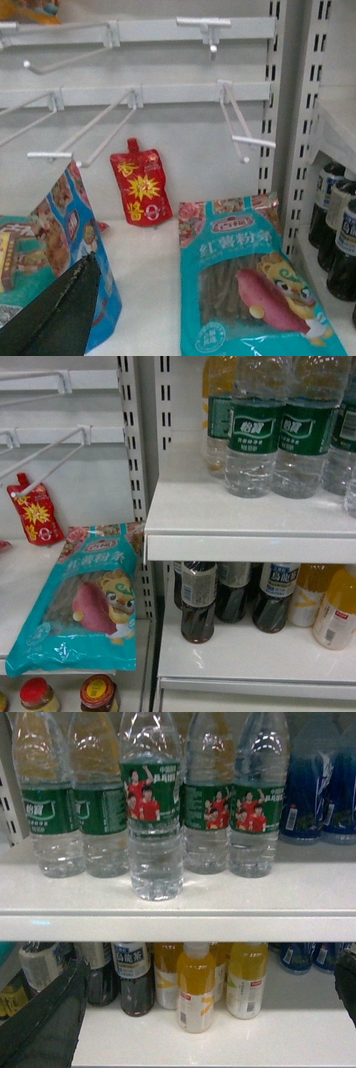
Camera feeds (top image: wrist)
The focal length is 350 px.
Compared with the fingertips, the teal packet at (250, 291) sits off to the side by 5.1cm to the right.
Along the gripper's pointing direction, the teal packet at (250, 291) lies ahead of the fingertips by 27.8cm.
